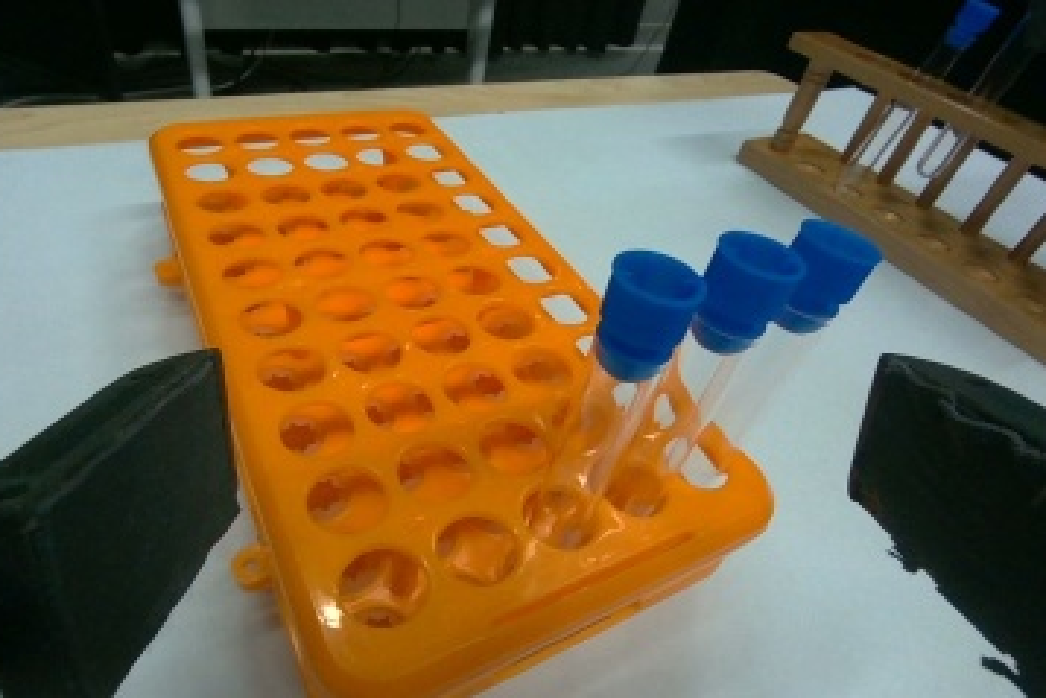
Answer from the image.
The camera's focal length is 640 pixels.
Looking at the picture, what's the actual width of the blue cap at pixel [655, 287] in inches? 0.6
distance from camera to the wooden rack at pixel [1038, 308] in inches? 13.1
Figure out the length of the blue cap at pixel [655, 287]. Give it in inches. 0.9
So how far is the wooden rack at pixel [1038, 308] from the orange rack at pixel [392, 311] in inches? 13.7
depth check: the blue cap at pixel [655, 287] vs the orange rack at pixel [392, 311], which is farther orange rack
